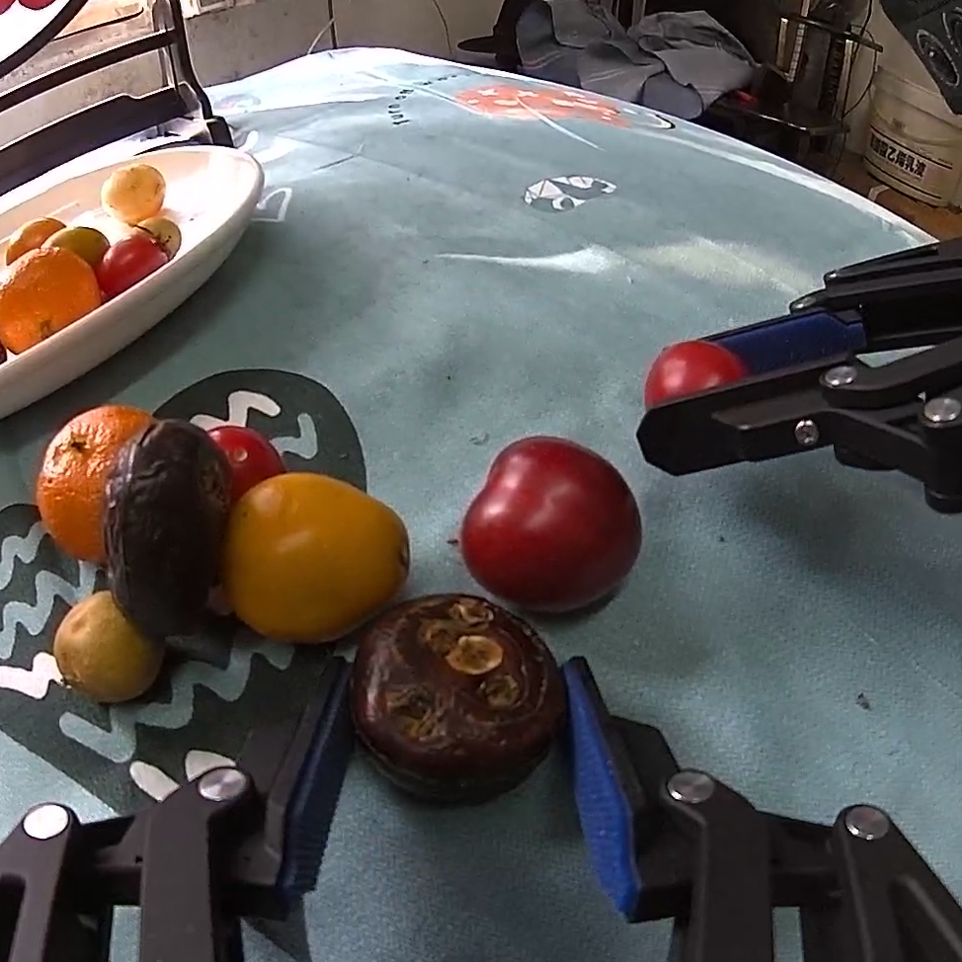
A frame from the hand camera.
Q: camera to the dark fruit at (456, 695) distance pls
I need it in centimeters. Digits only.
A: 10.6
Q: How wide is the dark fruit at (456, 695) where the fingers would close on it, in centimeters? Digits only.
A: 4.1
